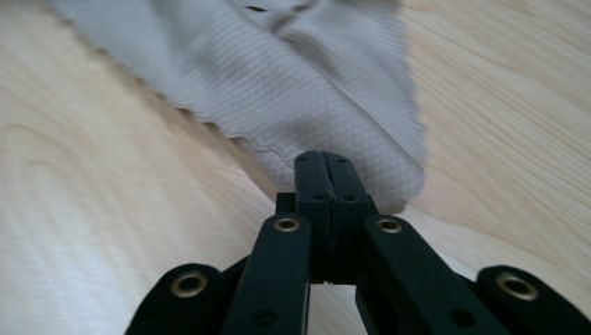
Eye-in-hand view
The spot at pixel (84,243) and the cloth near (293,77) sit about 10 cm from each other.
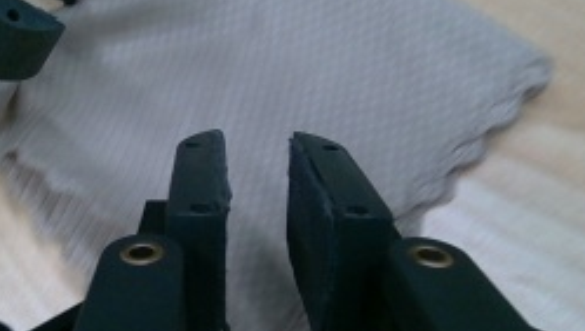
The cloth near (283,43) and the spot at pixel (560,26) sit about 8 cm from each other.
